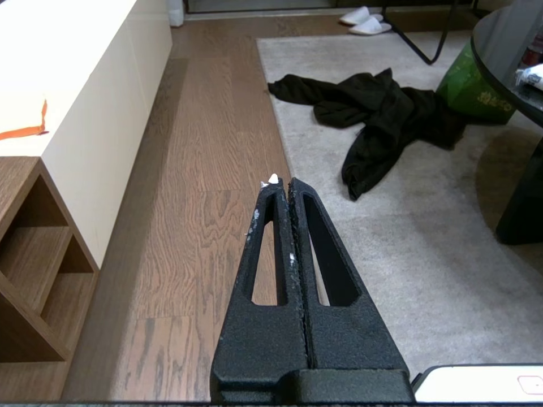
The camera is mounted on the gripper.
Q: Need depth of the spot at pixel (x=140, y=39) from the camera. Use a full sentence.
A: The depth of the spot at pixel (x=140, y=39) is 100.5 cm.
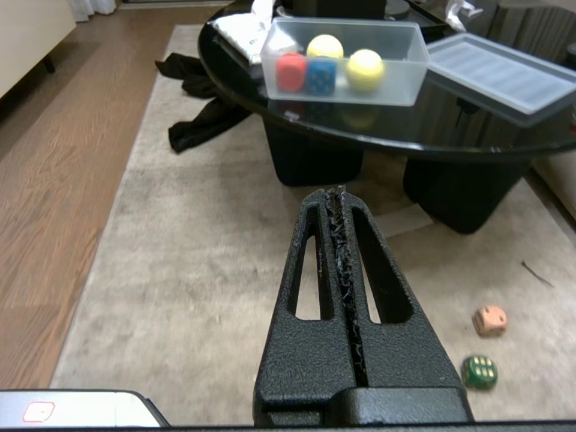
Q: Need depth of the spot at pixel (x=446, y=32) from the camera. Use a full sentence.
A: The depth of the spot at pixel (x=446, y=32) is 83.0 cm.
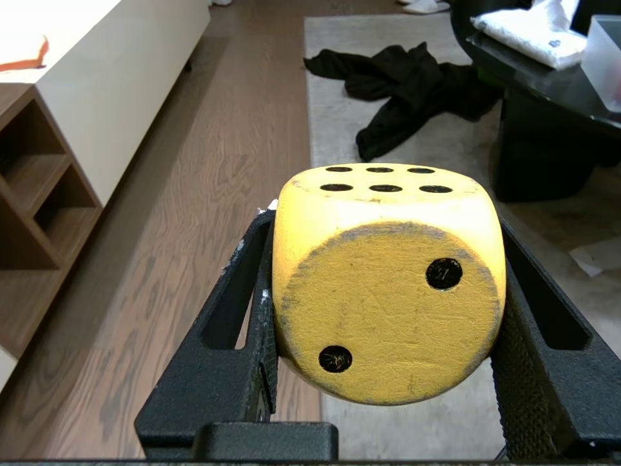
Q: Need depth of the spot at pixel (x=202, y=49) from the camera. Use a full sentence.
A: The depth of the spot at pixel (x=202, y=49) is 180.1 cm.
